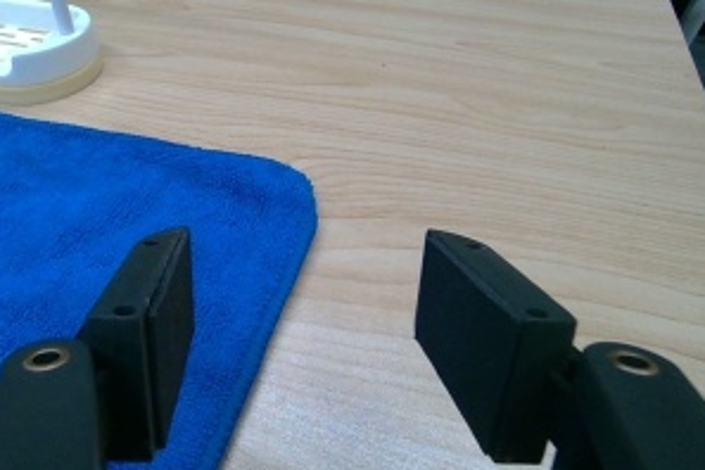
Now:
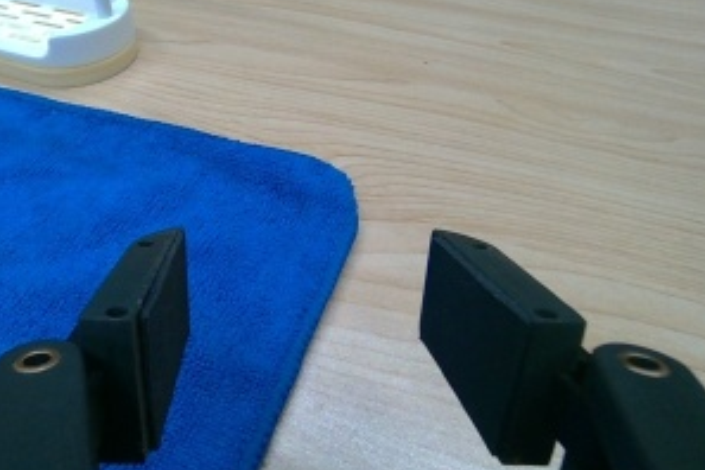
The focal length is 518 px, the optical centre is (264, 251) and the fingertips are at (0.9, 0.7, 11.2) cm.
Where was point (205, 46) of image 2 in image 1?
[168, 58]
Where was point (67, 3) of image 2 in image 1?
[31, 22]
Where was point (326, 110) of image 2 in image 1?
[287, 115]
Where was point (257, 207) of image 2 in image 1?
[219, 211]
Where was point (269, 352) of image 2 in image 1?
[231, 349]
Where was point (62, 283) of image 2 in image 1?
[28, 293]
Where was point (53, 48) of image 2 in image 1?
[16, 66]
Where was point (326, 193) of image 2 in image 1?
[285, 193]
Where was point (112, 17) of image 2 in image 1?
[74, 34]
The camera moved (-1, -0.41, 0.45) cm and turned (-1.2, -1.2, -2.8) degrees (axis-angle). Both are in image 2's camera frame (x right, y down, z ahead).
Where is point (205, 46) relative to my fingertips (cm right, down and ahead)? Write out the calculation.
In image 1: (168, 58)
Lens distortion: small
Without the rotation = (168, 58) rotated by (1.2, 1.2, 2.8) degrees = (188, 42)
Shift in x = 188 - 205 = -17 px
Pixels from centre = 188 - 264 = -76 px
Depth = (focal length × move right - pixels from centre × move ahead) / shift = (518 × (-1) - (-76) × 0.45) / (-17) = (-518 - (-34.2)) / (-17) = -483.8 / (-17) = 28.5 cm
Right of the camera = (x - centre x) × depth / focal length = (205 - 264) × 28.5 / 518 = -3.2 cm
Down from the camera = (y - centre y) × depth / focal length = (46 - 251) × 28.5 / 518 = -11.3 cm
From the fingertips = (right, down, depth) - fingertips = (-3.2, -11.3, 28.5) - (0.9, 0.7, 11.2) = (-4.1, -12.0, 17.3) cm
Between the fingers? no
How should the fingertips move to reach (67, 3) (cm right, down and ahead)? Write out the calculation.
In image 1: (31, 22)
Lens distortion: small
Without the rotation = (31, 22) rotated by (1.2, 1.2, 2.8) degrees = (53, 0)
Shift in x = 53 - 67 = -14 px
Pixels from centre = 53 - 264 = -211 px
Depth = (focal length × move right - pixels from centre × move ahead) / shift = (518 × (-1) - (-211) × 0.45) / (-14) = (-518 - (-94.95)) / (-14) = -423.05 / (-14) = 30.2 cm
Right of the camera ≈ -11.6 cm
Down from the camera ≈ -14.6 cm
From the fingertips = (right, down, depth) - fingertips = (-11.6, -14.6, 30.2) - (0.9, 0.7, 11.2) = (-12.5, -15.3, 19.0) cm
Between the fingers? no
